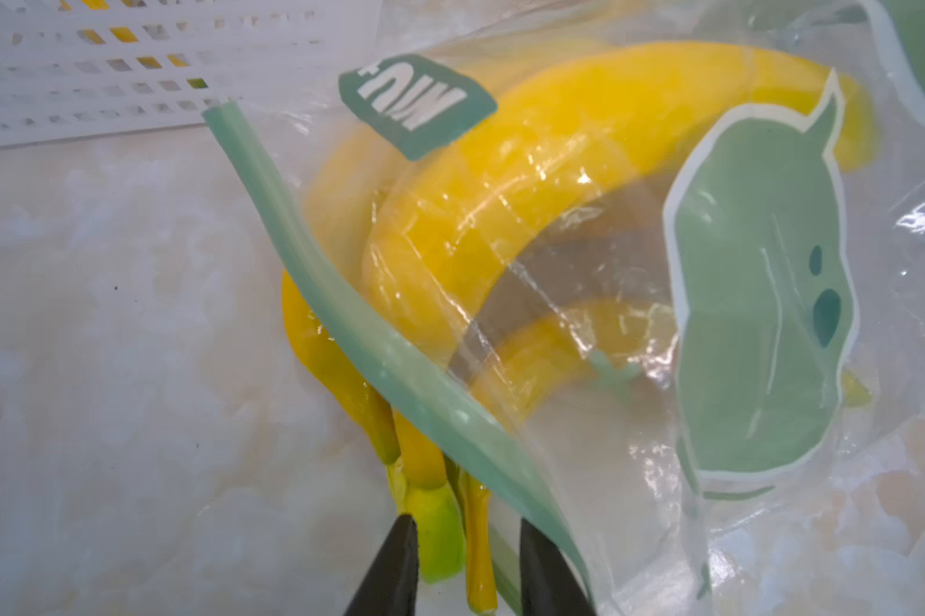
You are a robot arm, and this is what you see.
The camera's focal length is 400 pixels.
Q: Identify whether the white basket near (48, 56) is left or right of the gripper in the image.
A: Left, judging by the image.
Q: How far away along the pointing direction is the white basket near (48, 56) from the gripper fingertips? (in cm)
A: Still 11.2 cm.
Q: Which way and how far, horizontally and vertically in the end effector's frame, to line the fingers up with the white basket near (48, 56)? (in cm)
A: You'd move 16.0 cm left and 10.2 cm up.
